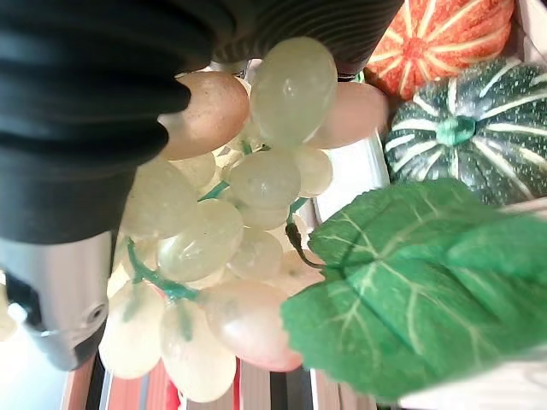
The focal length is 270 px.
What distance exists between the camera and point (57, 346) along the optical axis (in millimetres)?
70

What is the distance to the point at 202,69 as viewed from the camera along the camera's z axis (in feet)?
0.215

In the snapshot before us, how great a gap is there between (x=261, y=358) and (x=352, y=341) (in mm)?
30

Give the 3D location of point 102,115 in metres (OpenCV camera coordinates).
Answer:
(-0.029, -0.019, 0.051)

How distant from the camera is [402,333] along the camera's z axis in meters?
0.060

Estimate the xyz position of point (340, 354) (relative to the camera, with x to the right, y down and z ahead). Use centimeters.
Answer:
(1.9, 3.2, 6.3)

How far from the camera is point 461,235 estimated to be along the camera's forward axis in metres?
0.065

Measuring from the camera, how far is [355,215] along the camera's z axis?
9.5 cm

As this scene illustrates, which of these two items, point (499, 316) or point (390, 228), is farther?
point (390, 228)

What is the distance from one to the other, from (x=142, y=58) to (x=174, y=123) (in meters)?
0.022

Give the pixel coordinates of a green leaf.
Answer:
(409, 299)

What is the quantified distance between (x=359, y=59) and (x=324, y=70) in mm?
19

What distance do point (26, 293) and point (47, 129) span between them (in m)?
0.038

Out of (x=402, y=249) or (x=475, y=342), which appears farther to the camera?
(x=402, y=249)

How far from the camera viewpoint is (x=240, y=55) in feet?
0.223

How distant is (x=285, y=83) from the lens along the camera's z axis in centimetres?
7.1

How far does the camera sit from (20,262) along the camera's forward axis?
0.187 ft
